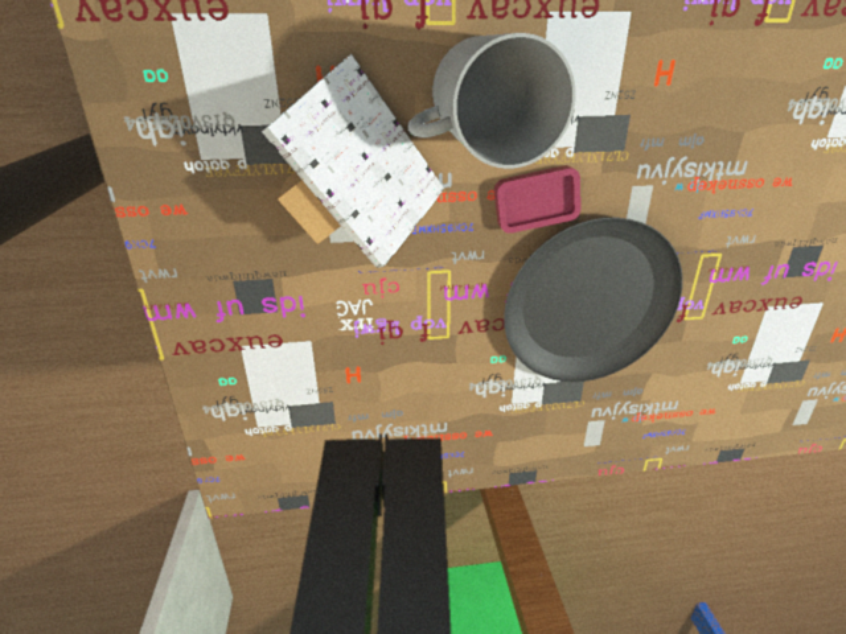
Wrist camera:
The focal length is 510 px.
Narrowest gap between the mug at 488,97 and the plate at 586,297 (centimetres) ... 11.8 centimetres
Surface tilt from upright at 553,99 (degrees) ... 1°
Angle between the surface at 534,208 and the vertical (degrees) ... 90°
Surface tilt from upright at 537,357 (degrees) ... 64°
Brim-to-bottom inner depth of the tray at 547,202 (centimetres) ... 0.8 centimetres
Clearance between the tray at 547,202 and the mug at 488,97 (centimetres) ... 4.2 centimetres
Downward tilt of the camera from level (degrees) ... 60°
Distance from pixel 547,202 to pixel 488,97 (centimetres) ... 12.3 centimetres
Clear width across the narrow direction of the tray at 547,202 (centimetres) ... 4.1 centimetres
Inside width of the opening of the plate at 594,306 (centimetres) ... 20.9 centimetres
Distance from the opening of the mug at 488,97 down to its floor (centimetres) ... 11.0 centimetres
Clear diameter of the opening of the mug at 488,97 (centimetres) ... 8.9 centimetres
